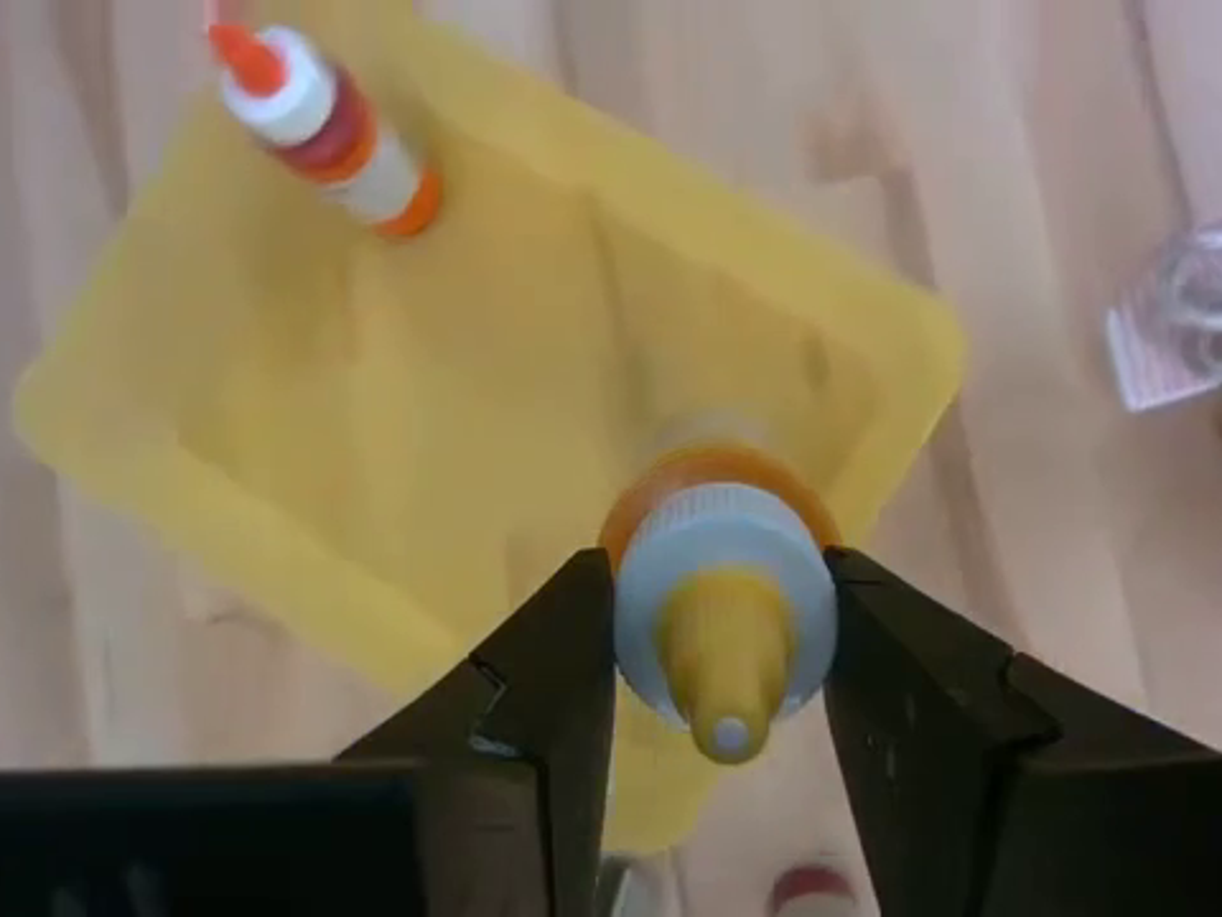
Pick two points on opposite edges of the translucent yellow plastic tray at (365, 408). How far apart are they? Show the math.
Actual size ≈ 22.8 cm
Opposite edges: (325, 648), (643, 138)
Size in the image = √((643 − 325)² + (648 − 138)²) = 601 px
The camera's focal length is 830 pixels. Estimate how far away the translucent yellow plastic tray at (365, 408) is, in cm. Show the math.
Depth = focal length × actual size ÷ size in the image = 830 × 22.8 ÷ 601 = 31.5 cm
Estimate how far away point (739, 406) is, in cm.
31.0
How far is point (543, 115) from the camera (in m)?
0.30
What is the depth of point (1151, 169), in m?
0.30
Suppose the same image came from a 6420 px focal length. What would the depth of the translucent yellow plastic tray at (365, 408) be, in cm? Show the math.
Depth = focal length × actual size ÷ size in the image = 6420 × 22.8 ÷ 601 = 243.6 cm
